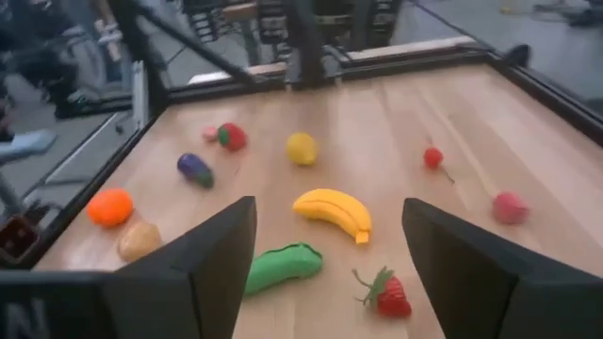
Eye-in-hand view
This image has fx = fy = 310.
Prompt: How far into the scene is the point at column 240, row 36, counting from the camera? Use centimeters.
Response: 205.4 centimeters

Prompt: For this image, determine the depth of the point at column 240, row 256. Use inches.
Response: 3.4 inches

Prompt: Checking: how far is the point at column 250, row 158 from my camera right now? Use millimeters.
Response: 488 millimeters

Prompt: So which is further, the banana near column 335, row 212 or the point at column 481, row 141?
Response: the point at column 481, row 141

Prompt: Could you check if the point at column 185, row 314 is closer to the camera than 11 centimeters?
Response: yes

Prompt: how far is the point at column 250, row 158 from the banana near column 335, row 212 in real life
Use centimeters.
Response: 20.5 centimeters

